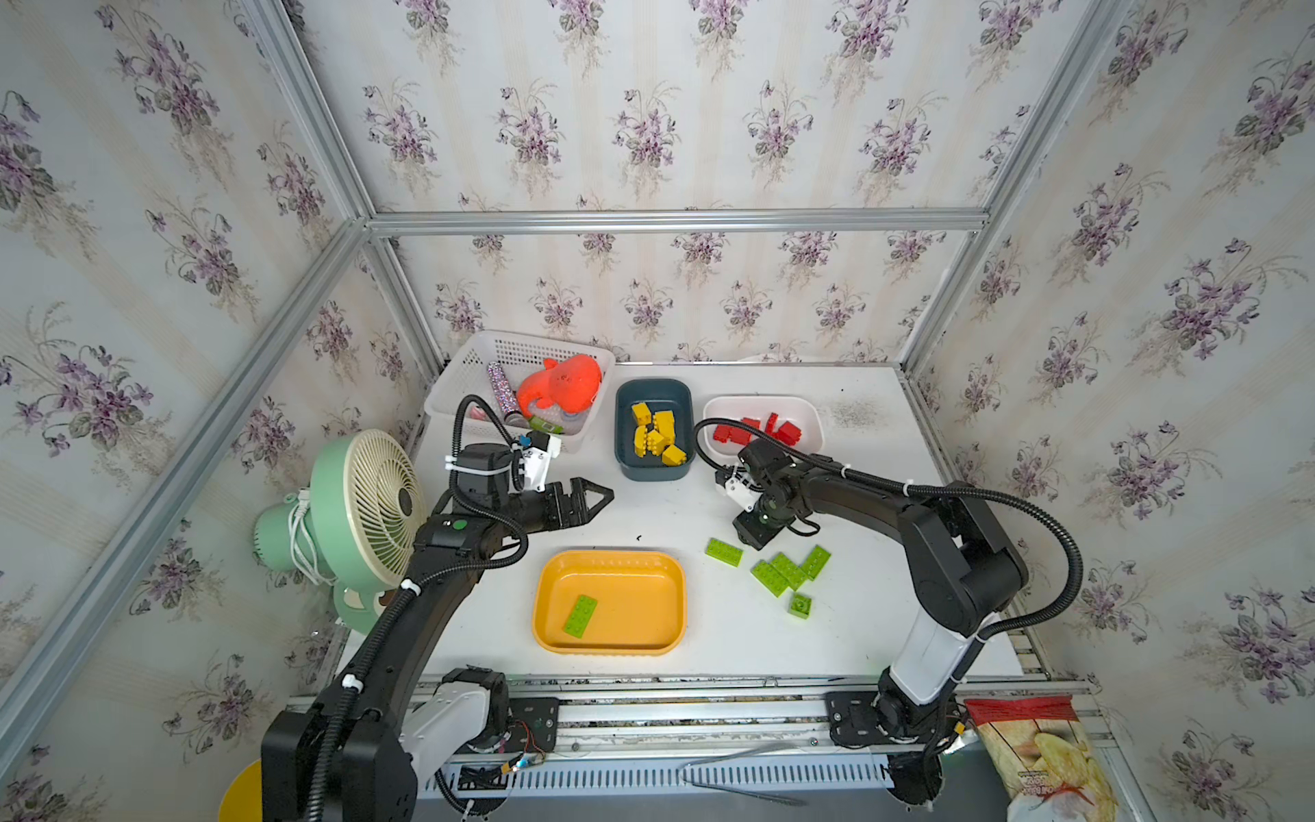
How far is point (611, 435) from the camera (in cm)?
103.2
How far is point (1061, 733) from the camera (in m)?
0.704
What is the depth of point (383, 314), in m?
1.061
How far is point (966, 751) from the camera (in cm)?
71.9
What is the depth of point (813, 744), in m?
0.730
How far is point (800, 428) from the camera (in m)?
1.097
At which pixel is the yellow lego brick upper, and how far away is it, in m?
(672, 455), 1.034 m
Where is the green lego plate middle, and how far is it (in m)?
(794, 574), 0.886 m
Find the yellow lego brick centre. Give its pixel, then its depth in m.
(663, 421), 1.093 m
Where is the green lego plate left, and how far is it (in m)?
(578, 620), 0.833 m
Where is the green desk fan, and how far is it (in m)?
(351, 531), 0.627 m
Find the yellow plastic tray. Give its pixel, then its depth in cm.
(642, 607), 85.3 cm
